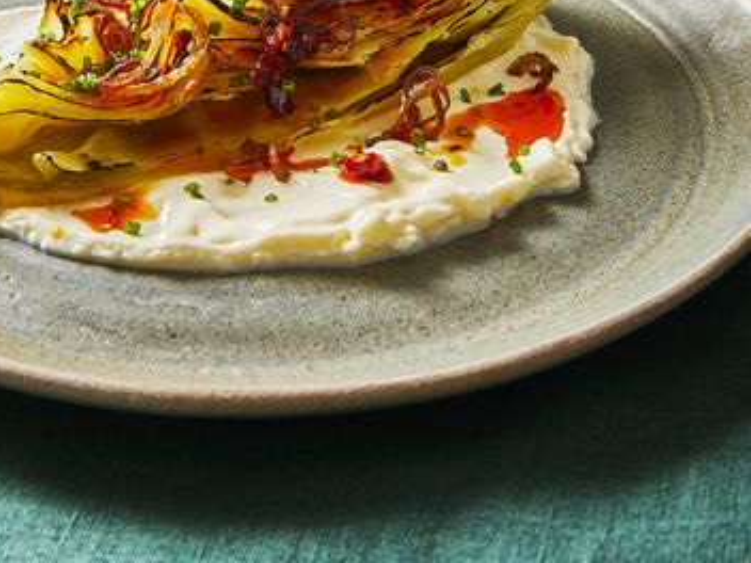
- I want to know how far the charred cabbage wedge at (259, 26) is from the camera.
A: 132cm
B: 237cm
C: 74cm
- C
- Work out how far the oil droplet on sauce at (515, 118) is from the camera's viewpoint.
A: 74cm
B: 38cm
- A
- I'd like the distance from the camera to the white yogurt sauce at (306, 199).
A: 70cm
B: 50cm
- A
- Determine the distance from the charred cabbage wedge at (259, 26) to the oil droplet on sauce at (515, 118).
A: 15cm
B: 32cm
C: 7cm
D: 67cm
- C
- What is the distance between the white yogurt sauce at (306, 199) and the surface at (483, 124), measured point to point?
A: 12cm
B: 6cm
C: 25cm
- B
